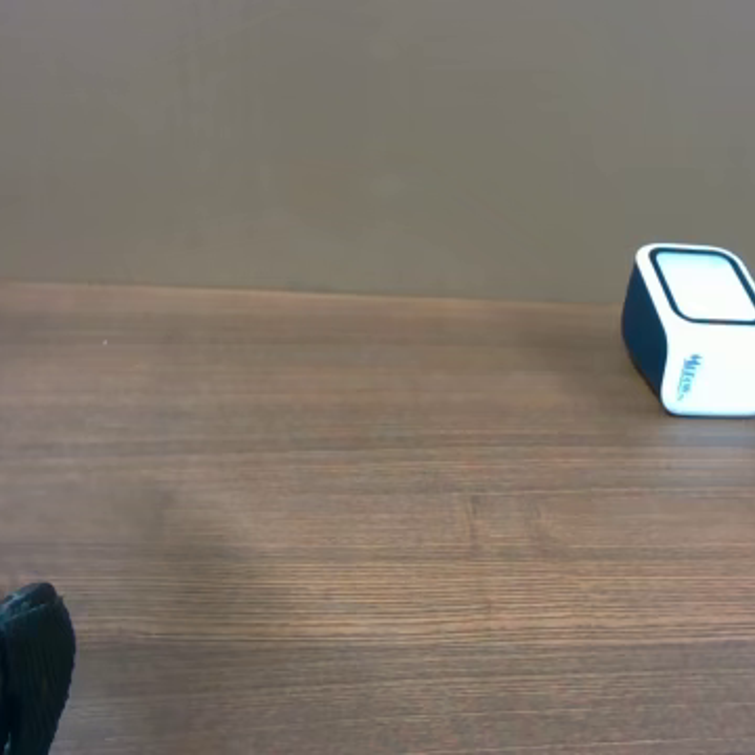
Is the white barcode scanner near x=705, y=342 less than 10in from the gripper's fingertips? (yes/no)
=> no
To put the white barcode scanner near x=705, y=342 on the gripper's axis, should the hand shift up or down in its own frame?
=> down
